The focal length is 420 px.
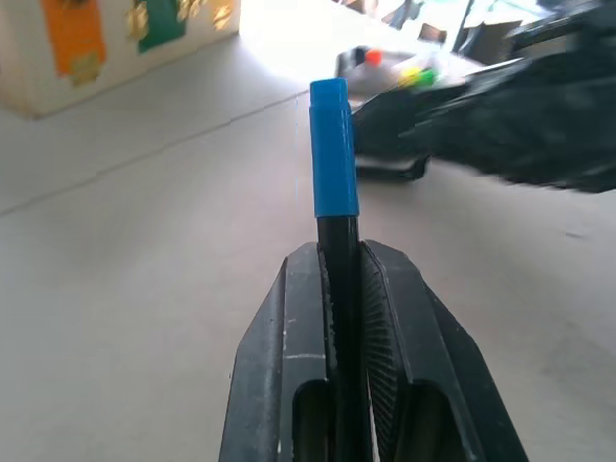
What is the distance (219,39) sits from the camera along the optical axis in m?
0.447

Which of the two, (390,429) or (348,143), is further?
(348,143)

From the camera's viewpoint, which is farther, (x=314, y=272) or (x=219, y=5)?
(x=219, y=5)

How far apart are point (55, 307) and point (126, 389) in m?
0.057

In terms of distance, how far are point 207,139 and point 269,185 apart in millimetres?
69

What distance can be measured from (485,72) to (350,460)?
0.141m

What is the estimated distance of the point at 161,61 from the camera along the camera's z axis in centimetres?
37.7

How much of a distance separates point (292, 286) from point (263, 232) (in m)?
0.182

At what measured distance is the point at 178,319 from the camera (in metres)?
0.200

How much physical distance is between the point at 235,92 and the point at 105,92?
110 millimetres

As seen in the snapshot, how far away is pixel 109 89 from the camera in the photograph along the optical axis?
334mm

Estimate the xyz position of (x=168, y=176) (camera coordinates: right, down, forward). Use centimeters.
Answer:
(-9.4, -3.7, 27.7)

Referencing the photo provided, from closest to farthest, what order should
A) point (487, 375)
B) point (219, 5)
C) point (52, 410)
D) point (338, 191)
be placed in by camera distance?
point (487, 375)
point (338, 191)
point (52, 410)
point (219, 5)

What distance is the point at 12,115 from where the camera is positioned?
11.43 inches

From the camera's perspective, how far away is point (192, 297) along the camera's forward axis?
211 mm

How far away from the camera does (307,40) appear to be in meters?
0.500

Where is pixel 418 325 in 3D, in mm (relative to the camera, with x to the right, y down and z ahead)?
(17, 15, 66)

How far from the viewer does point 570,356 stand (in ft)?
0.757

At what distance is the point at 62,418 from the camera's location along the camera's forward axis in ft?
0.507

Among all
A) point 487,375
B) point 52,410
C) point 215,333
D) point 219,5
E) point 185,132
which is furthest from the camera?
point 219,5

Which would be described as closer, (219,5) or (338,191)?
(338,191)

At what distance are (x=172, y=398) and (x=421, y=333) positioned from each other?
0.459 ft

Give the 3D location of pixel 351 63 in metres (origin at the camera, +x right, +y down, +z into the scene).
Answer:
(0.031, -0.119, 0.293)
